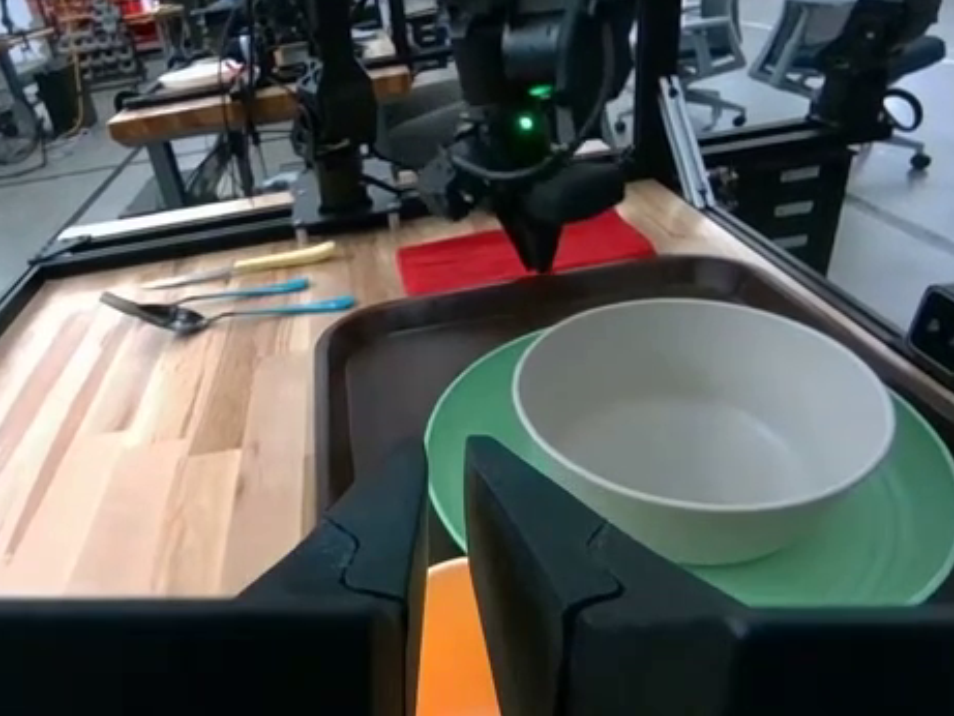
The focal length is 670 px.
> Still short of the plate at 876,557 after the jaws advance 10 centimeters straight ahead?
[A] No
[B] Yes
B
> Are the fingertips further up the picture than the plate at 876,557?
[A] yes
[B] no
A
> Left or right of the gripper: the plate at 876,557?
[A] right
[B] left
A
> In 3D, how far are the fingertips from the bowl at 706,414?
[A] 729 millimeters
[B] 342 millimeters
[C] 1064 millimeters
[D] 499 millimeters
B
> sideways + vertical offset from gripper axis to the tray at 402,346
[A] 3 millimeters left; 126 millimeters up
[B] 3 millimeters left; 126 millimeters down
B
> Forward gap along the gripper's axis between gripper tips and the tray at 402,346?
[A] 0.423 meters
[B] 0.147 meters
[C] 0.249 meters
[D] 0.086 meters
A
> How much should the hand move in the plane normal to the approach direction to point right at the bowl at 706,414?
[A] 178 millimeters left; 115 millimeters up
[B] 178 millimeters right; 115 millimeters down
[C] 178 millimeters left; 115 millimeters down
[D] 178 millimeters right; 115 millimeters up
B
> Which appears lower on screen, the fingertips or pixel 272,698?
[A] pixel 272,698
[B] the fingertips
A
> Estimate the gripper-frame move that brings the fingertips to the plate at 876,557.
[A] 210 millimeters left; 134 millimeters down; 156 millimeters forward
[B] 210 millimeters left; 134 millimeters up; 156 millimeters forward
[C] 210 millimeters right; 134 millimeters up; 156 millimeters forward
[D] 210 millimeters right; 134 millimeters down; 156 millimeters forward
D
